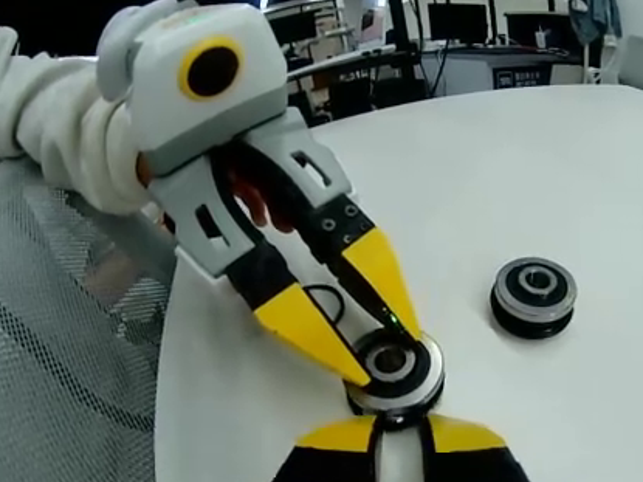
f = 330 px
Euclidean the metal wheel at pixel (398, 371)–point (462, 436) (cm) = 3.8
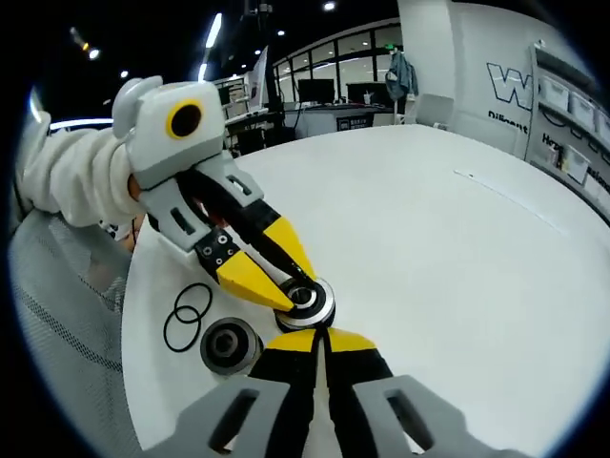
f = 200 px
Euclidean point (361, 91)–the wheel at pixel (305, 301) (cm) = 328.8
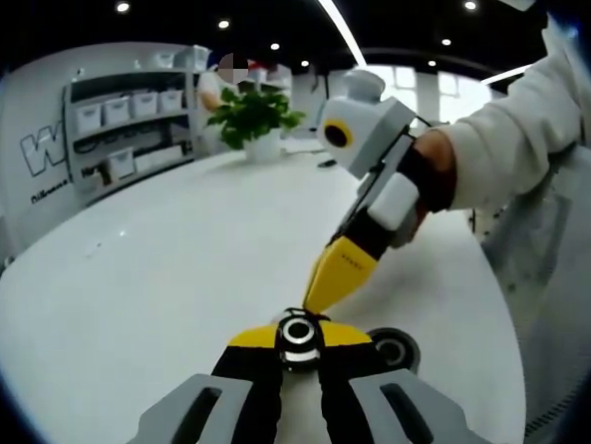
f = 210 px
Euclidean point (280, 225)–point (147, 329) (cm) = 20.9
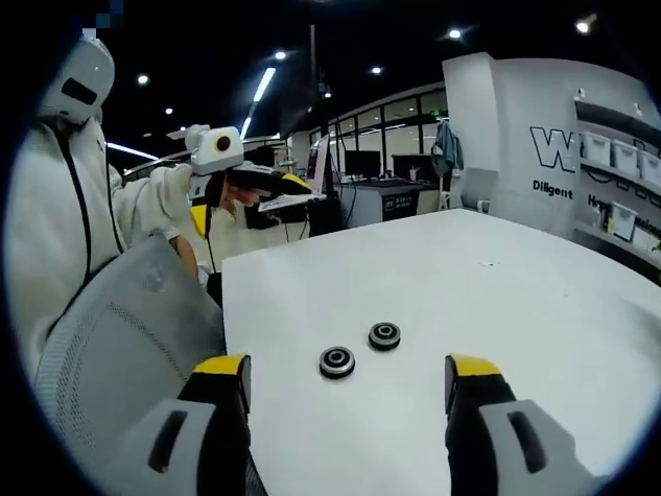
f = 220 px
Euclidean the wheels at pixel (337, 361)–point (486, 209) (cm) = 210.0
